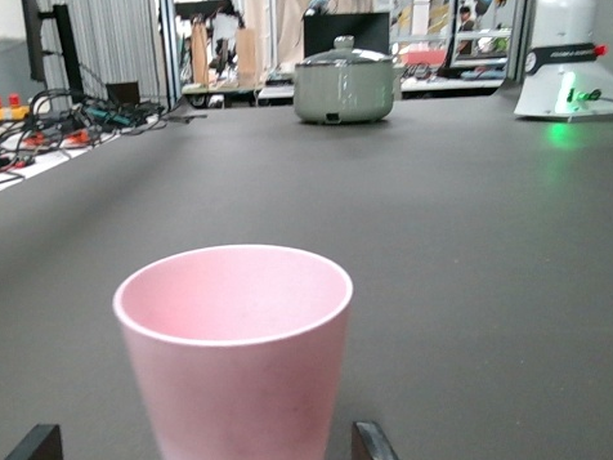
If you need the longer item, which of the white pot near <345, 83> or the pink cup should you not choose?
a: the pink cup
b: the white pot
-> a
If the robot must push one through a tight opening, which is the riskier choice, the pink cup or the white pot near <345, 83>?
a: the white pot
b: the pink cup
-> a
